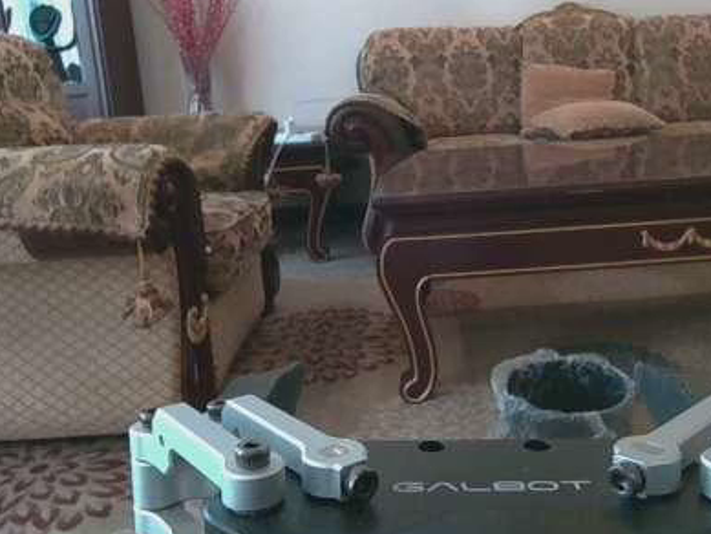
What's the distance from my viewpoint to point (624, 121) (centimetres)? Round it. Approx. 271 cm.
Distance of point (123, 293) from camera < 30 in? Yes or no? No.
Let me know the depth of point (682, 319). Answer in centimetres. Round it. Approx. 208 cm.
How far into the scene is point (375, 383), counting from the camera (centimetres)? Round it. Approx. 189 cm.
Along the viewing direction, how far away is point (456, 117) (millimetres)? Approx. 3298 mm.
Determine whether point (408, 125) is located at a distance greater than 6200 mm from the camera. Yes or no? No.
